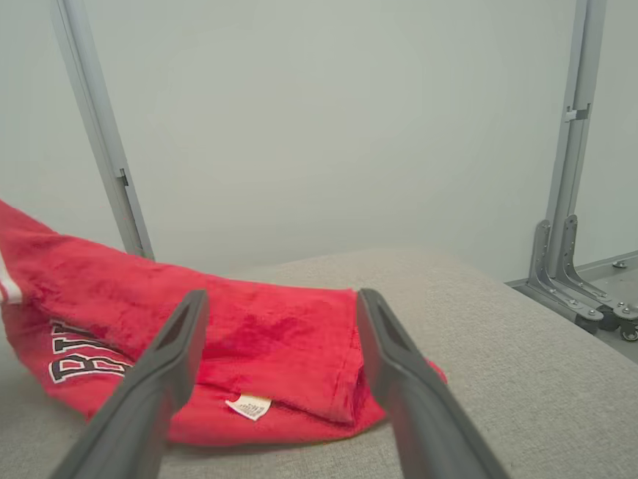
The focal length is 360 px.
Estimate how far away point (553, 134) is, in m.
0.818
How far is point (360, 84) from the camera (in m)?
0.724
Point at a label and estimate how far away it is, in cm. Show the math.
Location: (251, 407)
Edges: (226, 402), (267, 411)
Size in the image = √((267 - 226)² + (411 - 402)²) = 42 px
True size ≈ 3.0 cm
Depth = focal length × true size / size in the image = 360 × 3.0 / 42 = 25.7 cm
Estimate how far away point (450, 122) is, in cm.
77.6
